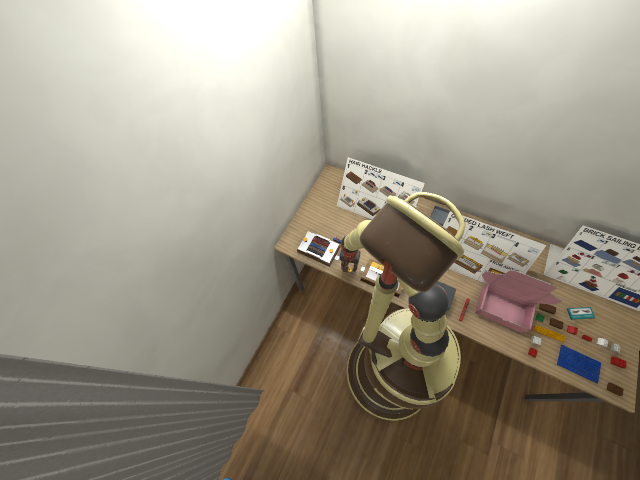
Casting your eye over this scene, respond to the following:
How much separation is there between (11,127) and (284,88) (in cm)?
91.1

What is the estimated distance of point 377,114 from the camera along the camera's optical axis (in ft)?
4.90

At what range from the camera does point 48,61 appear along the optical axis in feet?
1.81

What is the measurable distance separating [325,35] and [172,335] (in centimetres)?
134.8

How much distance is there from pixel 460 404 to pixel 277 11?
2311mm

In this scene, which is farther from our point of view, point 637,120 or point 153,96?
point 637,120

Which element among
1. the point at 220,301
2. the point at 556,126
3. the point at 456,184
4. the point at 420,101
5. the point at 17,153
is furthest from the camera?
the point at 456,184

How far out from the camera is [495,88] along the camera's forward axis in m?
1.14

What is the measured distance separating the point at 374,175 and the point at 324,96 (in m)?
0.47

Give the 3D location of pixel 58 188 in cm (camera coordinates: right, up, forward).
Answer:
(-53.8, 10.6, 64.5)

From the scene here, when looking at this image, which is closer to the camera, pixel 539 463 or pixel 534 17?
pixel 534 17

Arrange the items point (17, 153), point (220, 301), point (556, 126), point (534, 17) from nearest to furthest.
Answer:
point (17, 153) → point (534, 17) → point (556, 126) → point (220, 301)

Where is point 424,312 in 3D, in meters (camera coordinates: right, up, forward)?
(0.299, -0.207, 0.895)

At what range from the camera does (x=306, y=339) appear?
226.9 cm

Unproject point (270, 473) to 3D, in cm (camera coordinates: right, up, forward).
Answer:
(-30.4, -143.2, 192.1)

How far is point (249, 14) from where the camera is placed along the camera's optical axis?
3.060 feet

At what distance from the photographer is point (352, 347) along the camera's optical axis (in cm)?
222.1

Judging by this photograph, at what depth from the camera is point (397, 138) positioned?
155.8cm

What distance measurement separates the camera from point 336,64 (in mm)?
1373

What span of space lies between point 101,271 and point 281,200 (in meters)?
0.94

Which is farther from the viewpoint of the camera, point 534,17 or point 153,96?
point 534,17

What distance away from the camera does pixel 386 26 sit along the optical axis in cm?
114.4

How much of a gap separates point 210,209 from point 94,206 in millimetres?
417
